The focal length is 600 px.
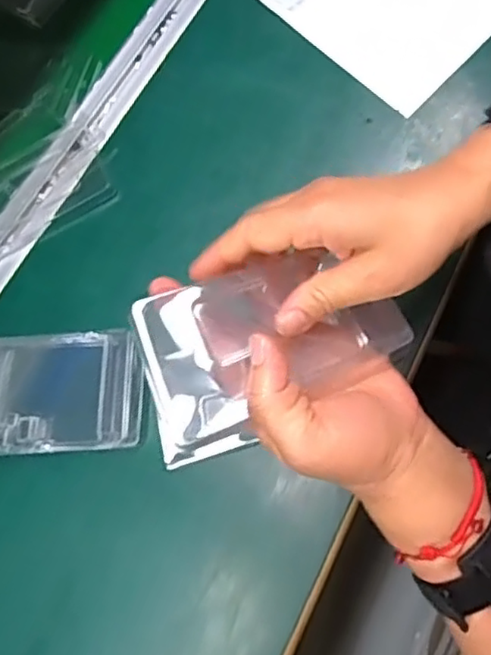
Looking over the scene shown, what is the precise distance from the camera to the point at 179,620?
1.415 feet

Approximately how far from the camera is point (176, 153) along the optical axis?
18.99 inches

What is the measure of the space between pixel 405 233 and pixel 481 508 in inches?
5.87

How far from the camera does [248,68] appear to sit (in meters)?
0.463

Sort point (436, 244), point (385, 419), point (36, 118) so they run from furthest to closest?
point (36, 118) > point (385, 419) > point (436, 244)

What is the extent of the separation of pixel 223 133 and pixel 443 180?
0.750 feet

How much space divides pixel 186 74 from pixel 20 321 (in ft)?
0.749

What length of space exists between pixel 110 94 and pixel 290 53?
160mm

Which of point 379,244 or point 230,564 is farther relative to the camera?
point 230,564

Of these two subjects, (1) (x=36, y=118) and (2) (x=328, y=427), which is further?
(1) (x=36, y=118)

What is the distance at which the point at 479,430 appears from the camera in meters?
0.505

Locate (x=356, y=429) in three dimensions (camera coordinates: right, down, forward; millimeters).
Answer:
(54, 44, 296)

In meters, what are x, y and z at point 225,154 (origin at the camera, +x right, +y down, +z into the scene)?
(-0.015, -0.139, 0.467)

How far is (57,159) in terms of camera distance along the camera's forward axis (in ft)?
1.627

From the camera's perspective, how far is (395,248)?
28.5 centimetres

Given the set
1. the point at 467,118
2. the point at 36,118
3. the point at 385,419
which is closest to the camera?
the point at 385,419

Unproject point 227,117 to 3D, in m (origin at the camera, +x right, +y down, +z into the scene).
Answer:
(-0.014, -0.170, 0.467)

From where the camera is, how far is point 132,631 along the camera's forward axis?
1.492ft

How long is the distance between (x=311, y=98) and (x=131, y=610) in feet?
1.234

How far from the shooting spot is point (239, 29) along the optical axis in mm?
477

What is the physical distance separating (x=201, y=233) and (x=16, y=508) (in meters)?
0.225

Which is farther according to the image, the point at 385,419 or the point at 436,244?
the point at 385,419

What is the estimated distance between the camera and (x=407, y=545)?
0.327 meters
